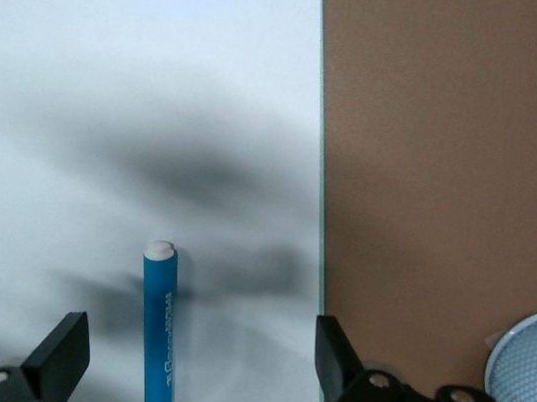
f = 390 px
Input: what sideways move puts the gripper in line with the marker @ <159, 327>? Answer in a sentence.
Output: Centering the tool tip on the marker @ <159, 327> calls for a sideways translation of 26 mm to the left.
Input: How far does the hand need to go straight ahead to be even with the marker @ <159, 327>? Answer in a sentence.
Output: In the gripper's forward direction, the gap from the tips to the marker @ <159, 327> measures 35 mm.
